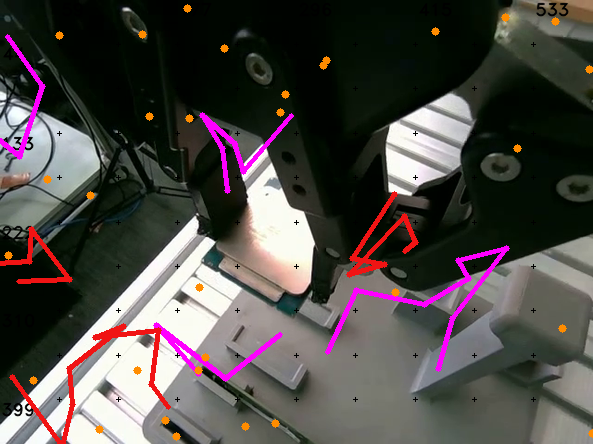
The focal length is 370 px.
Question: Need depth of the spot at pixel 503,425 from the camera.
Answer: 23.9 cm.

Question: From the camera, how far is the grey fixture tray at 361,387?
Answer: 25.0 cm.

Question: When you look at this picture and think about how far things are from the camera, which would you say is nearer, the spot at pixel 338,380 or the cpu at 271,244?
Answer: The cpu at 271,244.

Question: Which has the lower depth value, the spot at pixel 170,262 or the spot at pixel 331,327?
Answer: The spot at pixel 331,327.

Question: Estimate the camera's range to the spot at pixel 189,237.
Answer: 31.9 cm.

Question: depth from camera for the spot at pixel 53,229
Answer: 100.2 cm.

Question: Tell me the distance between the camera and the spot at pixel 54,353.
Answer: 106.9 cm.

